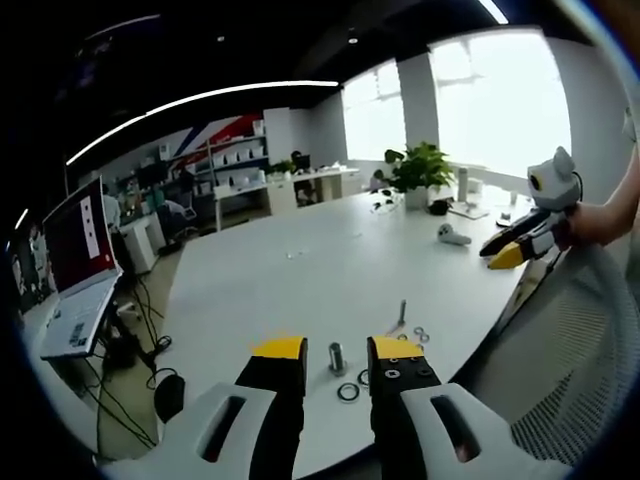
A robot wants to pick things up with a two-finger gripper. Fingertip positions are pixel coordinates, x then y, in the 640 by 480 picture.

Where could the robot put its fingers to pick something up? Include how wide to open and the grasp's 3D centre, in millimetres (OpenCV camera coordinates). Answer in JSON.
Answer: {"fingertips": [[325, 347], [349, 370]], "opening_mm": 62, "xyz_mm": [3, 177, 294]}

